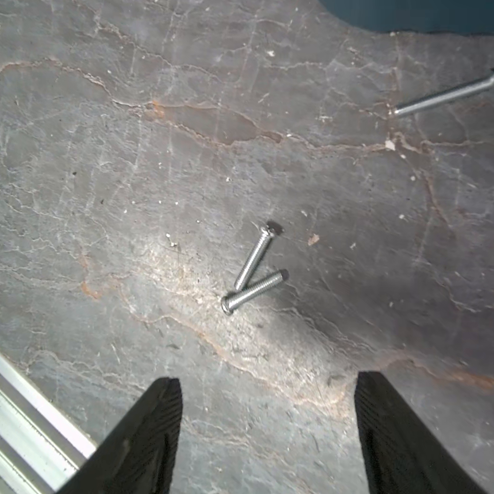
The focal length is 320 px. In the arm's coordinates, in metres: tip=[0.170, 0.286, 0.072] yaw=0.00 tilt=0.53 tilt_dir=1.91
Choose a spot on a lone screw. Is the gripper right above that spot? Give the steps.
Lone screw: at (449, 94)
Going straight down, the gripper lands at: (294, 336)
Error right in the picture ~ 0.068 m
Error up in the picture ~ 0.105 m
Picture right, in the arm's axes = (cos(yaw), sin(yaw)) = (cos(0.00), sin(0.00)) = (1.000, 0.000)
Picture up, in the arm's axes = (-sin(yaw), cos(yaw)) = (0.000, 1.000)
Move = error right * picture right + error up * picture up = 0.068 * (1.000, 0.000) + 0.105 * (0.000, 1.000) = (0.068, 0.105) m
Target = tip + move = (0.170, 0.286) + (0.068, 0.105) = (0.238, 0.391) m
Distance to move = sqrt(0.068**2 + 0.105**2) = 0.125 m
Lined up (within 0.02 m)? 0.125 >= 0.02, so no
